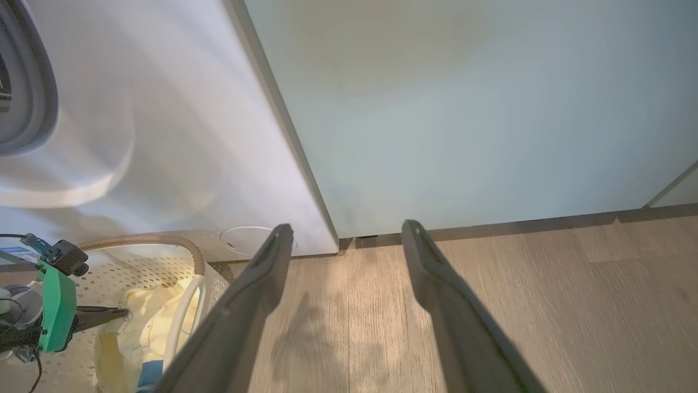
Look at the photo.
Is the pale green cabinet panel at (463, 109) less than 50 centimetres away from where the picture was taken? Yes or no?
yes

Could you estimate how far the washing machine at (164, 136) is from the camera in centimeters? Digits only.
21.9

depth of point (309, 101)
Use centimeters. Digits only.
19.5

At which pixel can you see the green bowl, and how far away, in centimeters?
no green bowl in this image

